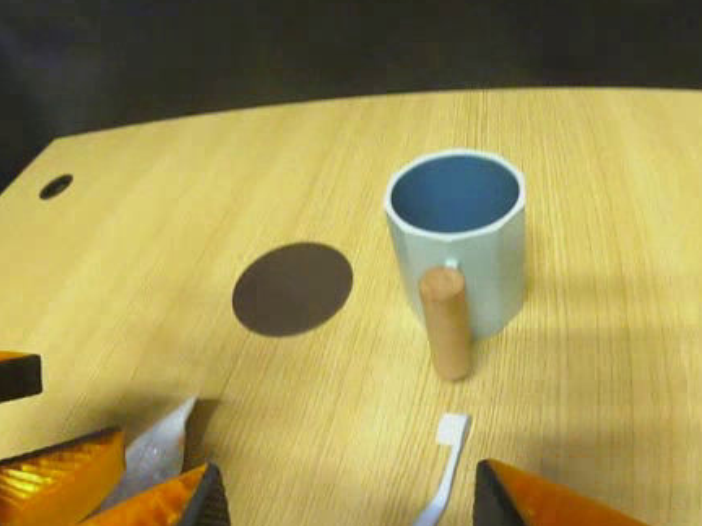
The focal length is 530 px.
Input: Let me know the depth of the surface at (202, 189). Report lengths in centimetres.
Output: around 53.9 cm
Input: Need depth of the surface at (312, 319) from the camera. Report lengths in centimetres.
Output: around 37.7 cm
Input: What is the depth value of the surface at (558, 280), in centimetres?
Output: around 35.1 cm
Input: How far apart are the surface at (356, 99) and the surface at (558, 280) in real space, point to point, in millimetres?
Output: around 374 mm
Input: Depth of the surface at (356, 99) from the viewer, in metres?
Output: around 0.604 m
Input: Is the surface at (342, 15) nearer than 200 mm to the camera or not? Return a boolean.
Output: false
